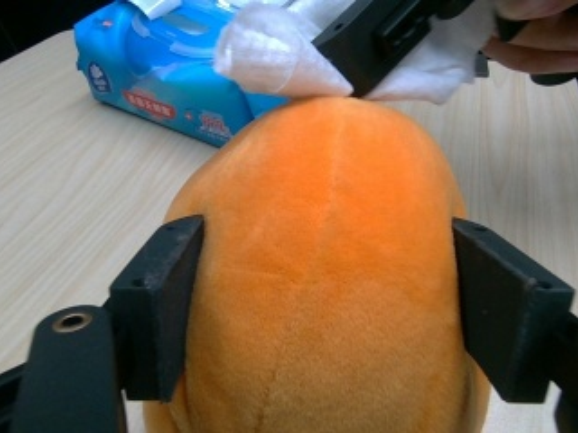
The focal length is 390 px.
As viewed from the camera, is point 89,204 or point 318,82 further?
point 89,204

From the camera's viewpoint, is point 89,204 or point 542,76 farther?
point 89,204

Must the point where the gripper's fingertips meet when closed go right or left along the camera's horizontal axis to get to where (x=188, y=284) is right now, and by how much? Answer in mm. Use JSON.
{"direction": "left", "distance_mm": 29}

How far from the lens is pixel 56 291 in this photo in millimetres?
217

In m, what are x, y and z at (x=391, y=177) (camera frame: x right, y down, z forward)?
(0.022, -0.008, 0.085)

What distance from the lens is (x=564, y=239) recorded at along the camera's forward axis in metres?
0.222

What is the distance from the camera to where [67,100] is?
14.75 inches

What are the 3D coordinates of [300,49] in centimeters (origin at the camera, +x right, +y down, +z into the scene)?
(0.3, -4.7, 11.1)

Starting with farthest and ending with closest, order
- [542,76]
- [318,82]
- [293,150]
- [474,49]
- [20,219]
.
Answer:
[20,219]
[542,76]
[474,49]
[318,82]
[293,150]

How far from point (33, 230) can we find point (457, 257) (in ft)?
0.860

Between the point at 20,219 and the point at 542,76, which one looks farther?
the point at 20,219

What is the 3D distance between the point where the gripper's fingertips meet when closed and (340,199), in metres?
0.035

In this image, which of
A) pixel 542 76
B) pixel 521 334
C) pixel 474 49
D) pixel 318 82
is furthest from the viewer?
pixel 542 76

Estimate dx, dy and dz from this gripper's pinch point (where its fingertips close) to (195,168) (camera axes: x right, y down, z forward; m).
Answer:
(-0.077, -0.043, 0.174)

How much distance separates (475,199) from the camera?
0.812 feet

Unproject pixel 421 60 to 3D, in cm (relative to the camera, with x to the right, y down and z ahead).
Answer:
(4.6, -5.5, 13.7)

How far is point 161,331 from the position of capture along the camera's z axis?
6.8cm

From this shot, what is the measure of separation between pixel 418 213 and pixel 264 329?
0.132 feet

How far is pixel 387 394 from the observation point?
68 mm

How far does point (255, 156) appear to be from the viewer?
0.090m

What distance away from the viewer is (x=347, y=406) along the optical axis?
0.215 feet

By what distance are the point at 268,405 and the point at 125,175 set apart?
25.6cm

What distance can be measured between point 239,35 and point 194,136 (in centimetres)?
21.0

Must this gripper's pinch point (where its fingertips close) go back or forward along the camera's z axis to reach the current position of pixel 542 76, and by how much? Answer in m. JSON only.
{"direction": "forward", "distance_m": 0.074}

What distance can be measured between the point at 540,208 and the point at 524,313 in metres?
0.209

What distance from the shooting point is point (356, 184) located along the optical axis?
83 millimetres

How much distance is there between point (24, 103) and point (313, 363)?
0.427 m
